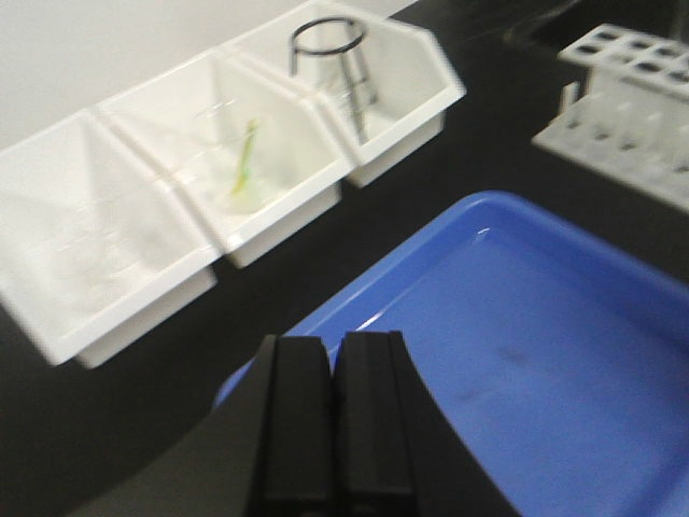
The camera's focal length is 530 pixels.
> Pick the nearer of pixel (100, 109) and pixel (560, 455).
pixel (560, 455)
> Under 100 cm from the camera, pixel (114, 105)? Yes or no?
yes
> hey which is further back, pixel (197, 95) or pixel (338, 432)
pixel (197, 95)
